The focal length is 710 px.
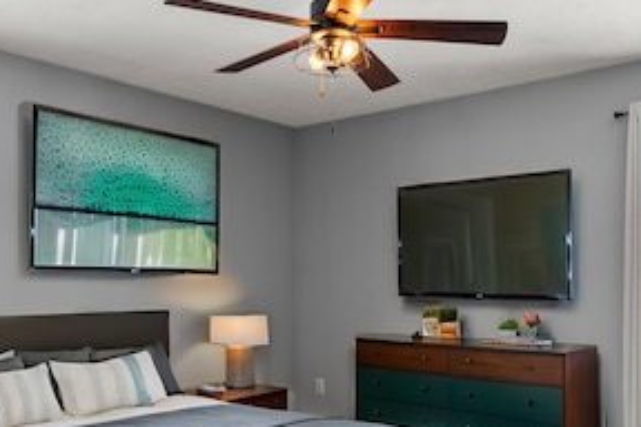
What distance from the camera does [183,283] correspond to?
525 centimetres

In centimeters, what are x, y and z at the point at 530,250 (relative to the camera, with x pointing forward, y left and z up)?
(480, -142, -26)

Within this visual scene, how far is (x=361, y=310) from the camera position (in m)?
5.78

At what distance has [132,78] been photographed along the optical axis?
16.1 feet

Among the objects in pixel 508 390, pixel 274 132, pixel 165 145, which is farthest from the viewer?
pixel 274 132

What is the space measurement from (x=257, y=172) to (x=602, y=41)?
2.82 m

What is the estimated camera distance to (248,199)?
584 cm

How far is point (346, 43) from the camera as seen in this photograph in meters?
2.86

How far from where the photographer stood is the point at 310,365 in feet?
19.9

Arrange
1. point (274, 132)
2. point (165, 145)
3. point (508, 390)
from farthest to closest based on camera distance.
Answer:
1. point (274, 132)
2. point (165, 145)
3. point (508, 390)

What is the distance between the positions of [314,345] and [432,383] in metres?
1.56

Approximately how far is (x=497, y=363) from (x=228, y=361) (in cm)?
195

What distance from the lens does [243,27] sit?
13.1 ft

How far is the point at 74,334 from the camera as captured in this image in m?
4.36

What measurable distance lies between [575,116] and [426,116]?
1.15 metres

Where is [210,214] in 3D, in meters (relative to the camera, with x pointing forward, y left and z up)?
(5.42, 0.84, -0.02)

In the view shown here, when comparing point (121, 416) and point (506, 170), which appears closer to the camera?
point (121, 416)

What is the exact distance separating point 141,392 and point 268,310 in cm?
208

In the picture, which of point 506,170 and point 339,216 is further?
point 339,216

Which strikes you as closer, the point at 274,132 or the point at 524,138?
the point at 524,138

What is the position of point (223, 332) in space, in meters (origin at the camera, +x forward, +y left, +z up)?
(5.09, 0.71, -0.88)

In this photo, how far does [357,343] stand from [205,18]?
2.53 m

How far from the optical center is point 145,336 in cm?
475
